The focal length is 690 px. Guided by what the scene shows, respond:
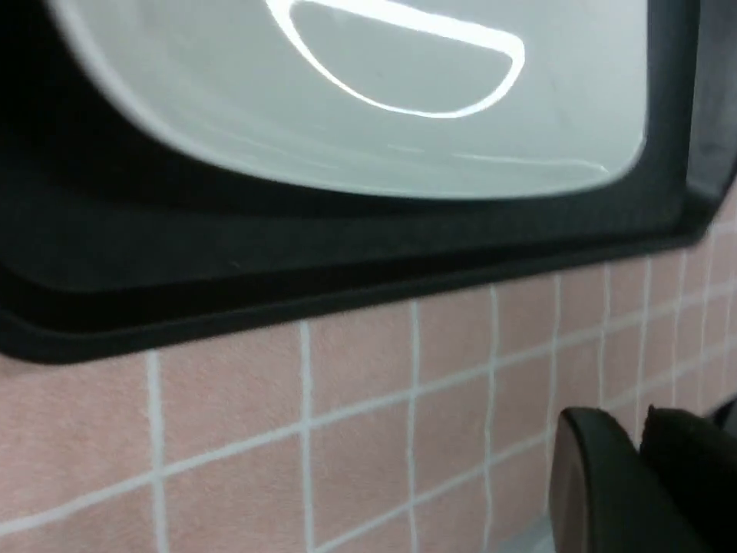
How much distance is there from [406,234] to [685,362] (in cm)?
27.7

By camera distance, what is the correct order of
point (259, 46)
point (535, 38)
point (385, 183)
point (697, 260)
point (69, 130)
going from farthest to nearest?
1. point (697, 260)
2. point (535, 38)
3. point (385, 183)
4. point (259, 46)
5. point (69, 130)

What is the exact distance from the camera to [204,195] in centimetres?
16.0

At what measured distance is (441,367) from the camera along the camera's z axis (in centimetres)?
24.0

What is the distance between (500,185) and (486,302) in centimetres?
4.4

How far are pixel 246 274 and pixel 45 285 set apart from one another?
0.048 m

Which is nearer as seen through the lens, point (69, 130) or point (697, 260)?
point (69, 130)

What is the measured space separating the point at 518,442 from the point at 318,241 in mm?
149

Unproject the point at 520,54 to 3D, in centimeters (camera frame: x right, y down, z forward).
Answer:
(5.2, -7.6, 24.0)

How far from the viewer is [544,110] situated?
247 mm

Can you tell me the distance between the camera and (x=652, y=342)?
1.243 feet

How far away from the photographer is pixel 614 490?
9.3cm

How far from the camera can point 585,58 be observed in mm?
260

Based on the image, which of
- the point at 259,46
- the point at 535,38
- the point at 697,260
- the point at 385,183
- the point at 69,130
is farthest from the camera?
the point at 697,260

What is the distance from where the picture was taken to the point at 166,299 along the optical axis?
15.5 centimetres

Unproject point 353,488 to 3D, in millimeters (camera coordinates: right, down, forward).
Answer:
(-5, 66, 215)

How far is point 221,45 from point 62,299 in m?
0.065

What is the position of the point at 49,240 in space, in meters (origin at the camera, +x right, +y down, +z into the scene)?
(-0.062, -0.007, 0.136)

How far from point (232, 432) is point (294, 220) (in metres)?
0.057

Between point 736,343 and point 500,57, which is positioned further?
point 736,343

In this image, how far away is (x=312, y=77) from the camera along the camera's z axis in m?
0.176

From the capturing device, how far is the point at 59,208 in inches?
5.38

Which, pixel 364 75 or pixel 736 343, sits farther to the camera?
pixel 736 343
